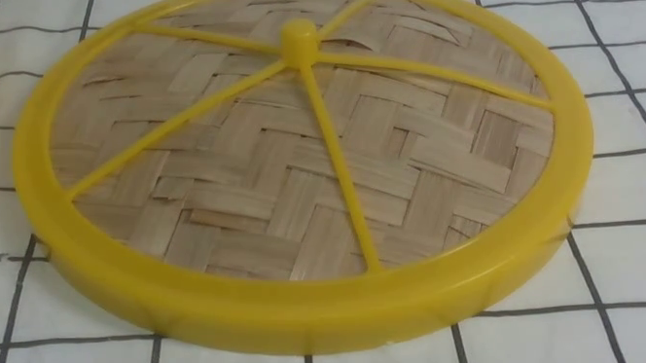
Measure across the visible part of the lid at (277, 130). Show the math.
Physical span ≈ 20.8 cm
Edges: (45, 115), (590, 152)
Span in the image = √((590 - 45)² + (152 - 115)²) = 546 px
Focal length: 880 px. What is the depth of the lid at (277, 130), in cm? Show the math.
Depth = focal length · physical span / span in the image = 880 · 20.8 / 546 = 33.5 cm
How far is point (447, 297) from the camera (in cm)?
27.6
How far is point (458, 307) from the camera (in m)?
0.281
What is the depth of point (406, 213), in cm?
28.9
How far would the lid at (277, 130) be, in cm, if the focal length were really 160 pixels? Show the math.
Depth = focal length · physical span / span in the image = 160 · 20.8 / 546 = 6.1 cm
